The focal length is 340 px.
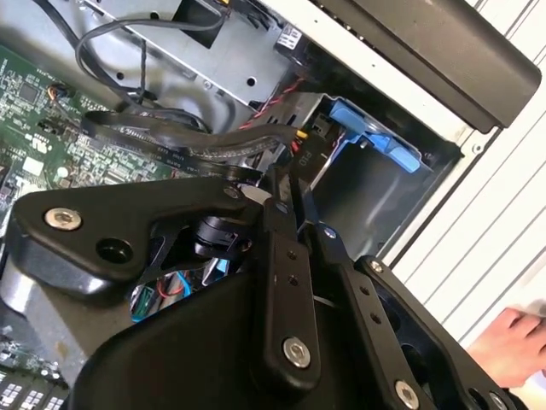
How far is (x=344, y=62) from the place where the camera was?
13.2 cm

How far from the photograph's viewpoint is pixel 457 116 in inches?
5.60

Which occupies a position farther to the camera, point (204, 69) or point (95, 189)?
point (204, 69)

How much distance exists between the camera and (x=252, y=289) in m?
0.087

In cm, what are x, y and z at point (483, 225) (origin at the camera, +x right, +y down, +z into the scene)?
(22.2, 2.4, 35.1)

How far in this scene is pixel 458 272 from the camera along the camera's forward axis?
36.9 cm

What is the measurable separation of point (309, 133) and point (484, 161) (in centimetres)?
25.6

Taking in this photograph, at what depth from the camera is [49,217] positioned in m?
0.068

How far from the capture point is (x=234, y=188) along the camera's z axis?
4.62 inches

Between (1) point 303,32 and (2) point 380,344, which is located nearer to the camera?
(2) point 380,344

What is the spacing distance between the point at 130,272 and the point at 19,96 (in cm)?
27.4

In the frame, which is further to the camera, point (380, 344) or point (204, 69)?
point (204, 69)

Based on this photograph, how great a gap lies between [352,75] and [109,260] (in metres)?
0.125

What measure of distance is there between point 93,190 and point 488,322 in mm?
465

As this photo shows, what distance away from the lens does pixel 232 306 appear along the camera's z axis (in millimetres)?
79

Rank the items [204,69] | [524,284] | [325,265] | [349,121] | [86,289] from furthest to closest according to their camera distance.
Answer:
[524,284]
[204,69]
[349,121]
[325,265]
[86,289]

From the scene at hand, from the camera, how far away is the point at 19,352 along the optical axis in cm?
33.0

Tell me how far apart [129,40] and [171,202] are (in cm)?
23.0

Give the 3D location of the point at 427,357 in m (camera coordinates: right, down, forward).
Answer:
(0.043, 0.043, 0.093)

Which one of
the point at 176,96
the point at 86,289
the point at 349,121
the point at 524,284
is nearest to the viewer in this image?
the point at 86,289

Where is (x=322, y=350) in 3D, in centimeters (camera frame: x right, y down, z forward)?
(1.2, 3.4, 7.8)

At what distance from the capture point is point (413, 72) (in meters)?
0.135
